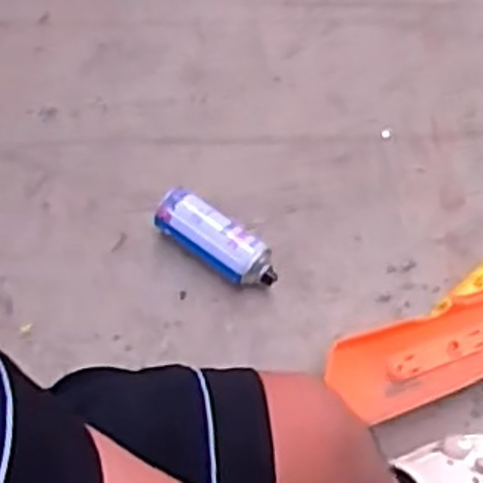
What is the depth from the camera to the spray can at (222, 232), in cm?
117.9
